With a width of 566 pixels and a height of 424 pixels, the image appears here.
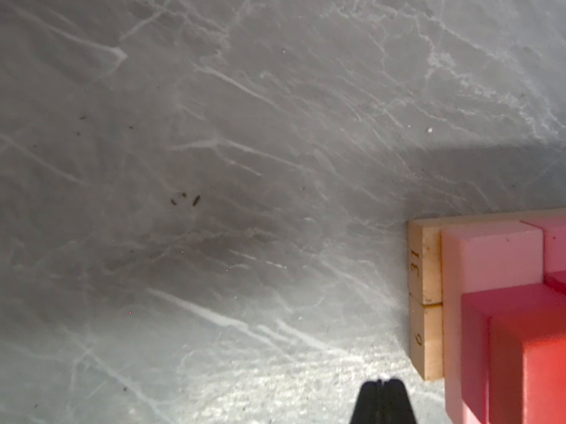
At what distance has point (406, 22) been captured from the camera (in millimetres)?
133

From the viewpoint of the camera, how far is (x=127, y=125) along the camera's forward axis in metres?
0.14

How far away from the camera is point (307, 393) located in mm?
152

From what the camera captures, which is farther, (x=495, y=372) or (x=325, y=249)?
(x=325, y=249)

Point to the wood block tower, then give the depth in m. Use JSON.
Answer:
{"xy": [561, 323], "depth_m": 0.094}

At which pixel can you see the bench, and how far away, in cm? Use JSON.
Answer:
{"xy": [129, 63], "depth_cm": 13.3}

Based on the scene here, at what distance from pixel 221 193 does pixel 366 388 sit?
0.242 ft

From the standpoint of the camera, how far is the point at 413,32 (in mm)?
134

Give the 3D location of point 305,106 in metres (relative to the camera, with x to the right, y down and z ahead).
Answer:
(0.008, -0.033, 0.136)

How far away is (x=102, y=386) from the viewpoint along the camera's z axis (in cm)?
14.8

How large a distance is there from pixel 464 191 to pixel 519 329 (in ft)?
0.20

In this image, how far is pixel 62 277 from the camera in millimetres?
142

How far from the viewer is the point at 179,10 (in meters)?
0.13

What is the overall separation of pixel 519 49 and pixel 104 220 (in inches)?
5.94

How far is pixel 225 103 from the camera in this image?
0.444ft

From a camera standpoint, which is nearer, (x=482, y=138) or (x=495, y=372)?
(x=495, y=372)

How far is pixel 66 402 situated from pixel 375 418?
0.342 ft

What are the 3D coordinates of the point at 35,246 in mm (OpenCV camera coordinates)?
(-67, 8, 140)
